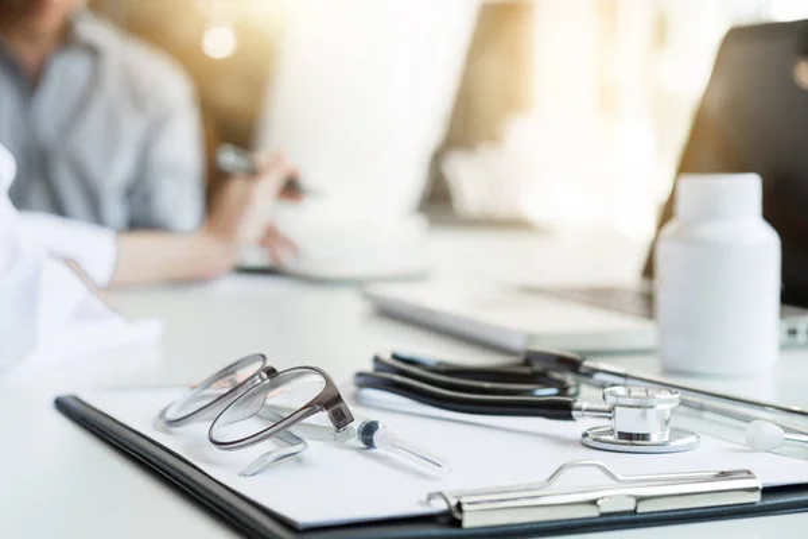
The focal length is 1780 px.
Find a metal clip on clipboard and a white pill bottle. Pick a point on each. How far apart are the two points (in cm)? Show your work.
Metal clip on clipboard: at (599, 499), depth ≈ 59.9 cm
White pill bottle: at (717, 279), depth ≈ 85.8 cm
Offset in the image plane ≈ 11.2 cm
Depth offset = 85.8 - 59.9 = 25.9 cm
Distance = sqrt(offset in the image plane^2 + depth offset^2) = sqrt(11.2^2 + 25.9^2) = 28.2 cm
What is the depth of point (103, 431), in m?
0.725
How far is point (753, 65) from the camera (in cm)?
108.5
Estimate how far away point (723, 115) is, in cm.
111.0
